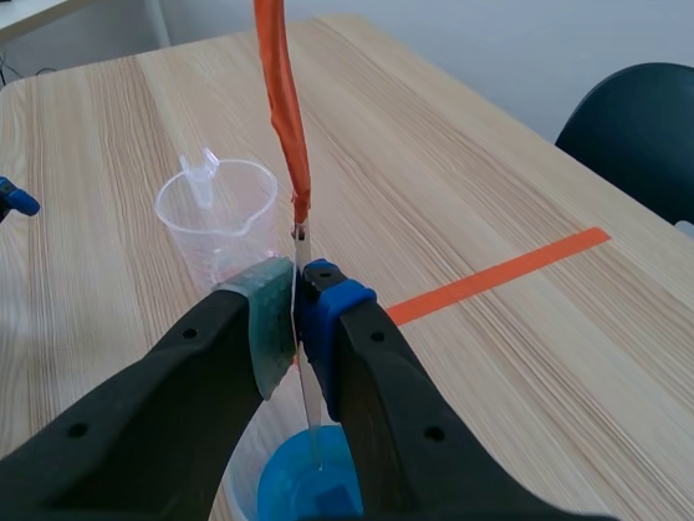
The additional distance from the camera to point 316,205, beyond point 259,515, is 239 millimeters.
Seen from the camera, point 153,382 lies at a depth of 73 millimeters.
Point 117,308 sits 412 millimeters from the camera.
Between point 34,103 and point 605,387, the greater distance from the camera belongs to point 34,103.
